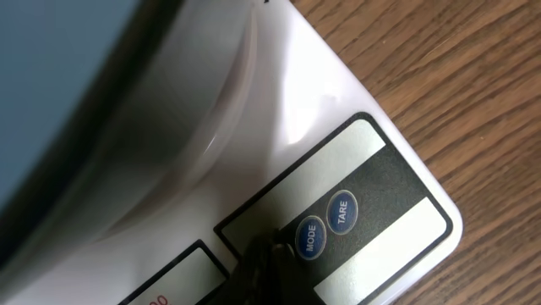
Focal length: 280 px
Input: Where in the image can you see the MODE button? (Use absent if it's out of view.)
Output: (310, 237)
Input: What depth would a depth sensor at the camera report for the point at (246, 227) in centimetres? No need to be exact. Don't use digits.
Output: ten centimetres
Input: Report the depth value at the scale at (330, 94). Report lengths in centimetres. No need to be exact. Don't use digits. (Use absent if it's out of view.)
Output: ten centimetres
